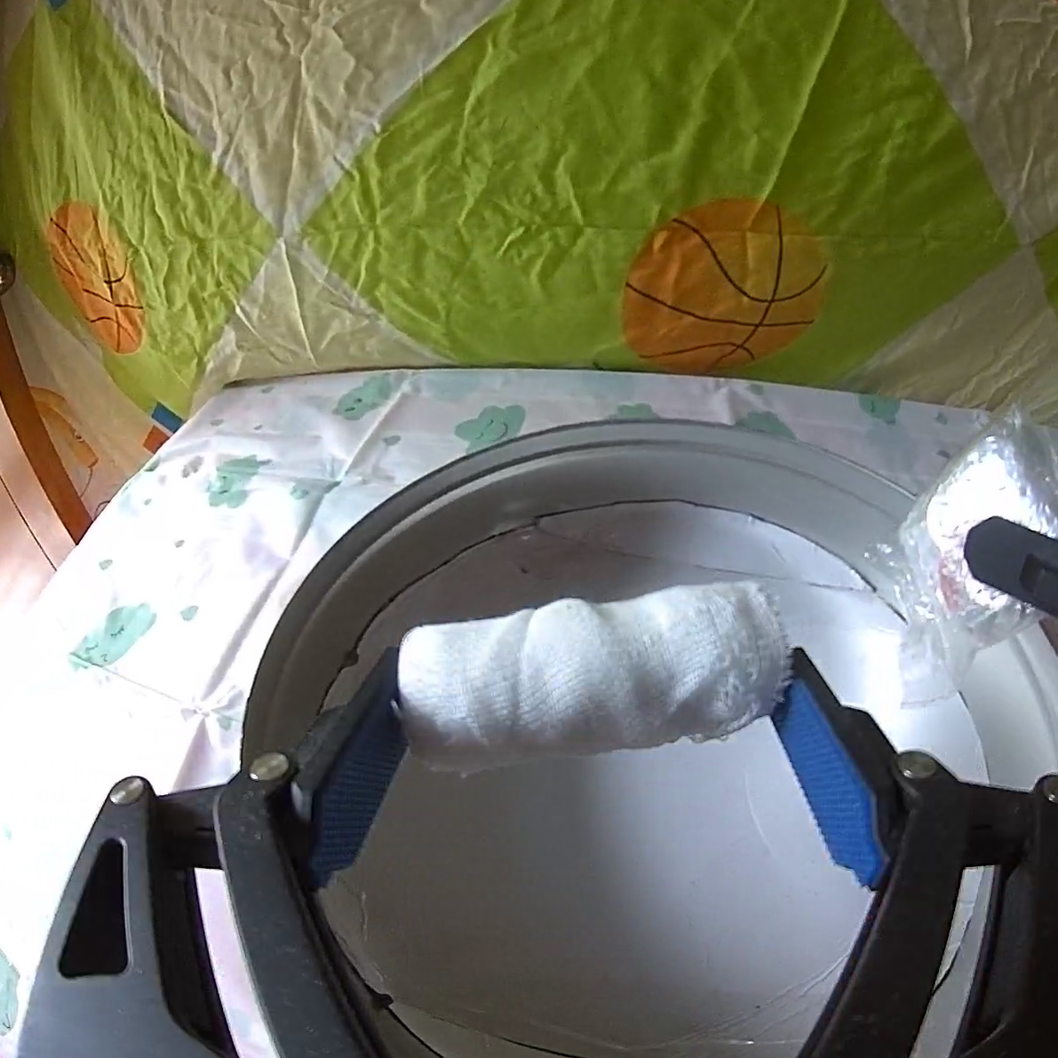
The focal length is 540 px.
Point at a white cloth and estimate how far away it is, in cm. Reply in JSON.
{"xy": [571, 677], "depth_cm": 8.8}
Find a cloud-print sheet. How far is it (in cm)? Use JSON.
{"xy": [235, 544], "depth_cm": 26.7}
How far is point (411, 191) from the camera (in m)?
0.297
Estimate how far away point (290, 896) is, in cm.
4.5
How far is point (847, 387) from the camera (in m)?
0.417
